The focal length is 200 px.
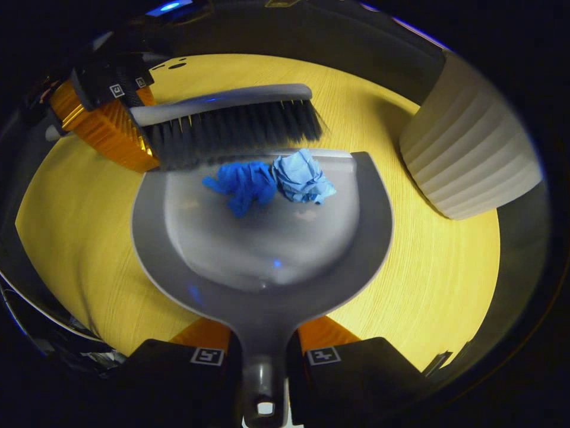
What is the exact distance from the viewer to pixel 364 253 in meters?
0.137

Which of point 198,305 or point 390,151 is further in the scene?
point 390,151

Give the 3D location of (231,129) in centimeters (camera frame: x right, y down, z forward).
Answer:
(-4.0, -7.5, 13.1)

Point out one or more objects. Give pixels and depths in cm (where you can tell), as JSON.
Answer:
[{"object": "dustpan", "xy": [259, 250], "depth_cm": 14.7}, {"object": "broom", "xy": [229, 122], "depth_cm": 12.7}, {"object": "desktop", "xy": [437, 267]}]

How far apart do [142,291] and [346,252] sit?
0.183 m

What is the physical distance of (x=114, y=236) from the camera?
0.421ft

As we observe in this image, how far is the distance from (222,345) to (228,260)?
3.17 inches

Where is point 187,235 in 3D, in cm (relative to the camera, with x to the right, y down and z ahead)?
(-8.3, 2.1, 14.6)

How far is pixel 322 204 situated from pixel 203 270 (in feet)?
0.393

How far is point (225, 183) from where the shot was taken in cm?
15.8

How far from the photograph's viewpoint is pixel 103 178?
14.1cm

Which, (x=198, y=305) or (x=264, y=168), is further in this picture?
(x=264, y=168)

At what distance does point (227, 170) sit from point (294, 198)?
0.066 metres

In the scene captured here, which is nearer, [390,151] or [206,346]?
[206,346]

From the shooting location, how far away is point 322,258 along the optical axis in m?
0.151

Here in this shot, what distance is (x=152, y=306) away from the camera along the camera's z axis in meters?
0.117

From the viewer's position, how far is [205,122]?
12.1 cm

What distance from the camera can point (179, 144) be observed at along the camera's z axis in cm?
12.2
